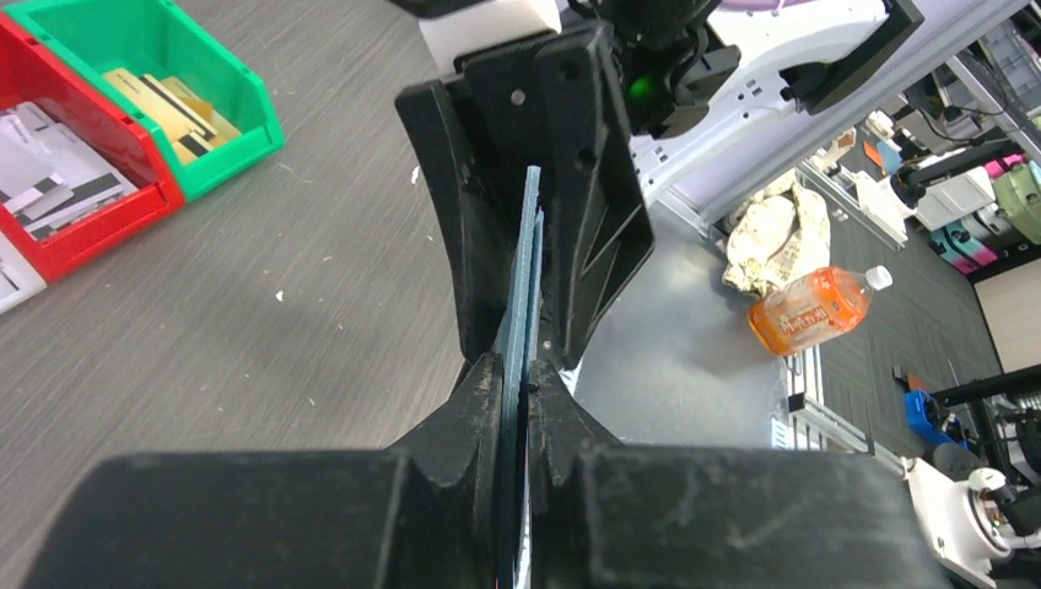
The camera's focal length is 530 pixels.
> Please work out how wide the orange bottle is. Use mm.
99
> How far apart, point to point, are the orange bottle near (812, 312) and the green bin near (139, 36)? Use mm.
890
